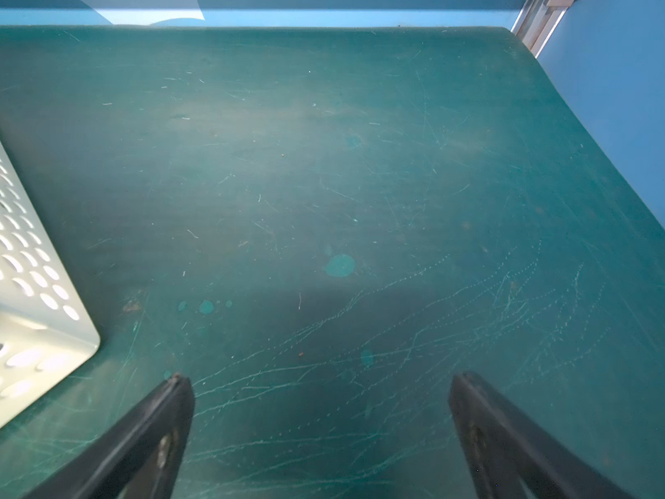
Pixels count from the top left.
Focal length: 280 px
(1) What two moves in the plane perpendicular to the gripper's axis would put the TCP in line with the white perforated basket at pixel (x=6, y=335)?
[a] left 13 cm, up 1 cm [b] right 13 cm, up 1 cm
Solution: [a]
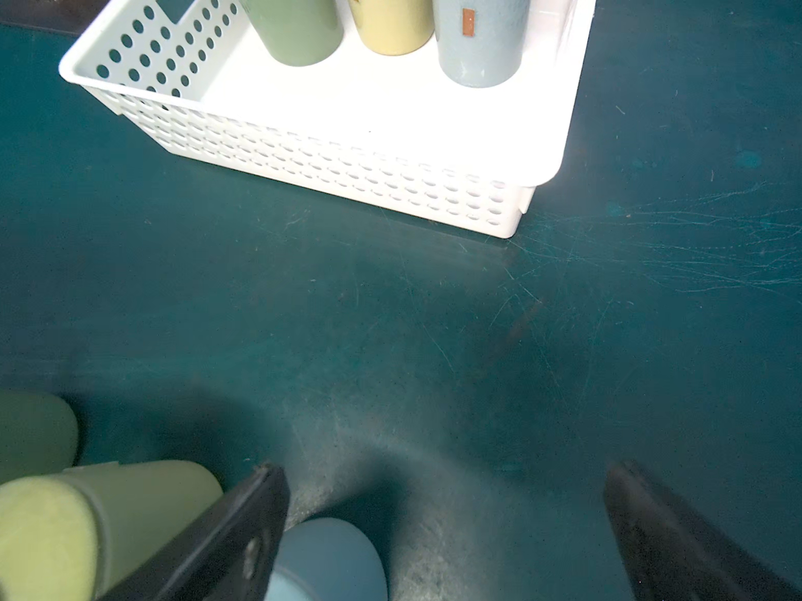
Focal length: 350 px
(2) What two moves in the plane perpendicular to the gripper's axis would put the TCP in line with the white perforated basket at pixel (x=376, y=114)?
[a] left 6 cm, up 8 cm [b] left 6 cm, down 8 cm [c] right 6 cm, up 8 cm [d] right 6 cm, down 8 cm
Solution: [a]
